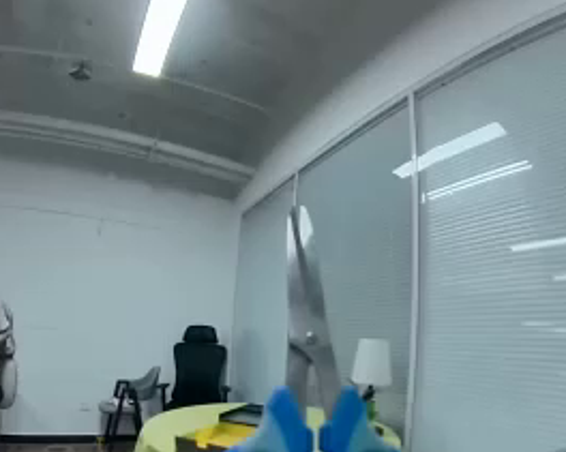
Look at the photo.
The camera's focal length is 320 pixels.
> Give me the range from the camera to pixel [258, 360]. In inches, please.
Roughly 99.1 in.
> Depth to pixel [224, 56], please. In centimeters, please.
About 310.2 cm from the camera.
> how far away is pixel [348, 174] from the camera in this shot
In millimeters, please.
The camera is 2056 mm from pixel [348, 174].
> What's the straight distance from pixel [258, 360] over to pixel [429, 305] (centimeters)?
Close to 170.4 cm.
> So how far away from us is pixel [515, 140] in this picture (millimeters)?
Approximately 1136 mm.
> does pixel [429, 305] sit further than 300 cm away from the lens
no
